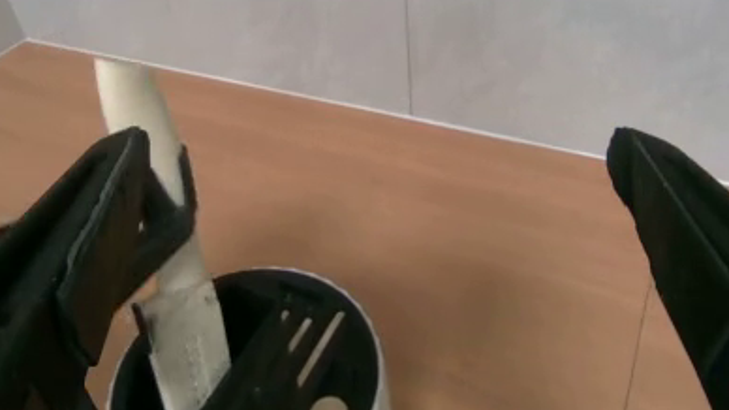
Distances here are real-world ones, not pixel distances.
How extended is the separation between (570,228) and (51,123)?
2.622ft

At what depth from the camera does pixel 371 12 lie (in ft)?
2.401

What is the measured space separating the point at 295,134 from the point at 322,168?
0.093 meters

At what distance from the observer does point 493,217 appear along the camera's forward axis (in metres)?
0.682

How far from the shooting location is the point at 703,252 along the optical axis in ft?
0.321

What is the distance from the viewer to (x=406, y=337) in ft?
1.890

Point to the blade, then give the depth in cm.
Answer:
(186, 358), 32.3 cm

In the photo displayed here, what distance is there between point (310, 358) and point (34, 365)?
0.288 m

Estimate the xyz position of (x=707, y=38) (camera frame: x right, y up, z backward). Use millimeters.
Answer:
(327, 160, -586)

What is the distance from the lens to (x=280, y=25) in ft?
2.649

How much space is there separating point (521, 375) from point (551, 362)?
30 mm

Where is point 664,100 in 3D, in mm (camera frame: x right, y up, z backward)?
(312, 110, -645)

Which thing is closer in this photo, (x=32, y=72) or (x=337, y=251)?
(x=337, y=251)

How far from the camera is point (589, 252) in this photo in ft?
2.075

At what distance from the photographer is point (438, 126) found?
81.0 cm

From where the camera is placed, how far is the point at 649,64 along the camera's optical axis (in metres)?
0.627

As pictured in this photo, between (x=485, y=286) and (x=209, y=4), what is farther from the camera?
(x=209, y=4)

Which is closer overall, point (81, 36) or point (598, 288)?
point (598, 288)
